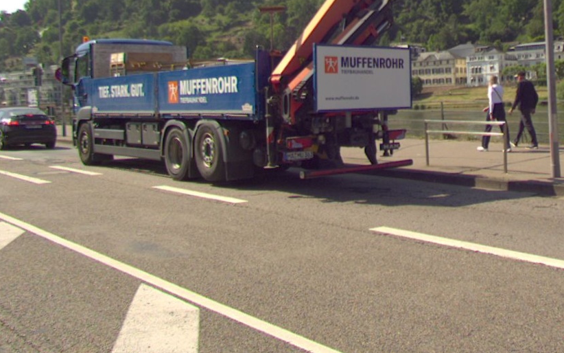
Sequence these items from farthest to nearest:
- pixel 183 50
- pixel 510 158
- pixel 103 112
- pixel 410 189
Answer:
1. pixel 183 50
2. pixel 103 112
3. pixel 510 158
4. pixel 410 189

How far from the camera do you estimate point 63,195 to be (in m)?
12.2

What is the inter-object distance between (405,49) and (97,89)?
8683 mm

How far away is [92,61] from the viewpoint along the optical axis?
1713 cm

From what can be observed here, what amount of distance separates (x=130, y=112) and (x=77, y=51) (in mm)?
4418

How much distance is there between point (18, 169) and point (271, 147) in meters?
8.97

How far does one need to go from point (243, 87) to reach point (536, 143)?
7474mm

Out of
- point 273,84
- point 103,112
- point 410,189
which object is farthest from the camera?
point 103,112

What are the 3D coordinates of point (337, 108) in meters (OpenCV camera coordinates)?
(0.84, -0.97, 10.22)

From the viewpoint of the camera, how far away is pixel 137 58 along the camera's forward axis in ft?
51.6

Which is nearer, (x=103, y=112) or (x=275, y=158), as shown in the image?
(x=275, y=158)

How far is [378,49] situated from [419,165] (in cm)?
385

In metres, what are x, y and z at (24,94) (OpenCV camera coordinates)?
(-16.80, -5.44, 48.42)

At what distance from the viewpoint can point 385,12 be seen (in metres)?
10.9

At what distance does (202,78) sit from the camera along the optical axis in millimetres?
12406

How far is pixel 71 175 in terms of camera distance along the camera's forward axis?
16086 mm

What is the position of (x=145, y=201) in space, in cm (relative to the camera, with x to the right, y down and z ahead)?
(-208, 35, 1123)

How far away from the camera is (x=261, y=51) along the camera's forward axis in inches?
426

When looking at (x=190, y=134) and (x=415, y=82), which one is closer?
(x=415, y=82)

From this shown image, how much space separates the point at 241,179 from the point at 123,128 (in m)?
6.14

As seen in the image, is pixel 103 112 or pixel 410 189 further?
pixel 103 112

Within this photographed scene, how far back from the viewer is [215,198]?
11468 mm

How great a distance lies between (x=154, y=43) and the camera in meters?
18.4
